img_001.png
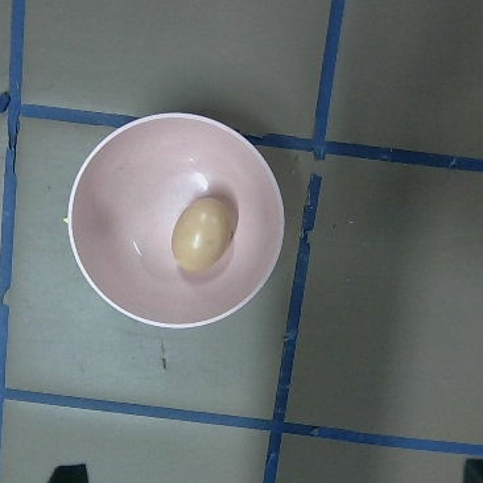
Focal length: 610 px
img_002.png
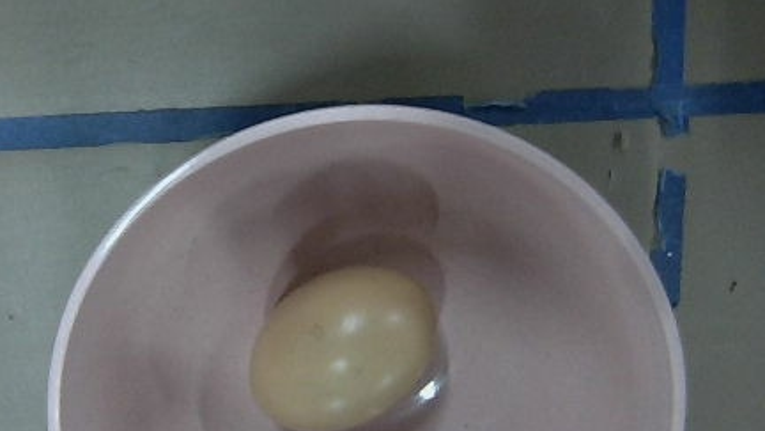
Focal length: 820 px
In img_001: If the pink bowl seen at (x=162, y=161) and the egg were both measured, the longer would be the pink bowl.
